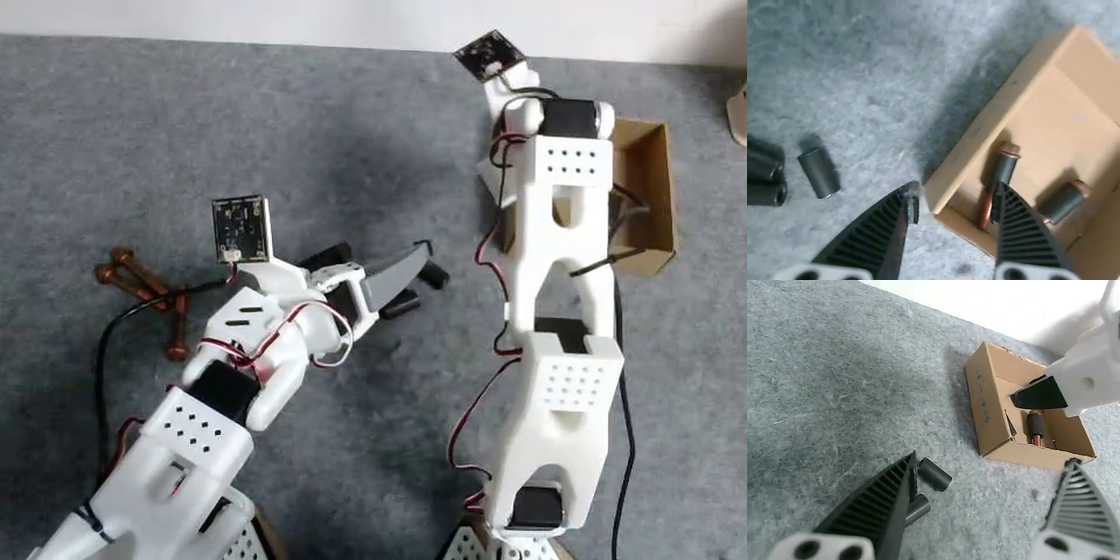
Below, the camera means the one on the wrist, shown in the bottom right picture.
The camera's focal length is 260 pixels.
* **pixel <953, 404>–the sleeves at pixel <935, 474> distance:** 116 millimeters
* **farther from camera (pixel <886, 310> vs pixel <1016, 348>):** Pixel <1016, 348>
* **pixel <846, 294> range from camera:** 350 millimeters
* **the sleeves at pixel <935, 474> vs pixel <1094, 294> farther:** Pixel <1094, 294>
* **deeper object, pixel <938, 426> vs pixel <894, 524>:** Pixel <938, 426>
